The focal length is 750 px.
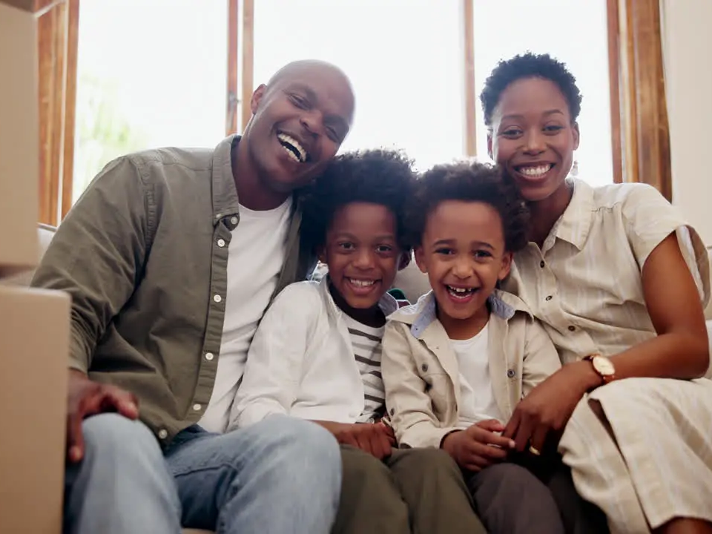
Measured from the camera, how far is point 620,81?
329cm

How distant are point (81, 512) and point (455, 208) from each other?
2.85 ft

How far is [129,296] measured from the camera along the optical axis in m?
1.21

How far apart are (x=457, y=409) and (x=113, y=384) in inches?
22.4

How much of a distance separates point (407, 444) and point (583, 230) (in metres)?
0.51

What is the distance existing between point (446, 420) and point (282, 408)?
0.29 m

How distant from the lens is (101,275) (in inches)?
44.8

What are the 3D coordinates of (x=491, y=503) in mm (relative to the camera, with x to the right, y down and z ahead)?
(187, 328, 1038)

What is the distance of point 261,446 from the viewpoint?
934mm

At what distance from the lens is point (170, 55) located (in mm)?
3234

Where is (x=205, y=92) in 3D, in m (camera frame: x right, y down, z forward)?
(-0.66, -0.76, 3.23)

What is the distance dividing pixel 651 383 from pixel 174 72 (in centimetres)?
268

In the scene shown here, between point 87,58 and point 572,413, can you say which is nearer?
point 572,413

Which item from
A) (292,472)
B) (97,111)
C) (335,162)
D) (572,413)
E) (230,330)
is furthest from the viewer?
(97,111)

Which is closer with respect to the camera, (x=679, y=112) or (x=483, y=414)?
(x=483, y=414)

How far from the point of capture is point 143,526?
769 millimetres

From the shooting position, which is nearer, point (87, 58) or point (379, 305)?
point (379, 305)

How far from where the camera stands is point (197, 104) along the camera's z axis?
3.22 meters

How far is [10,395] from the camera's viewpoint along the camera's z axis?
65 cm

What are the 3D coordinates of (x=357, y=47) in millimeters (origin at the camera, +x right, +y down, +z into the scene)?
(4, -991, 3361)

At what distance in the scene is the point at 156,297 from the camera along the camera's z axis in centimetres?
122

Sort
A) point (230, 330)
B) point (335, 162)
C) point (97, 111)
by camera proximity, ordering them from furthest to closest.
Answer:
point (97, 111) > point (335, 162) > point (230, 330)

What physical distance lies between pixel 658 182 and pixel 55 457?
9.48 ft
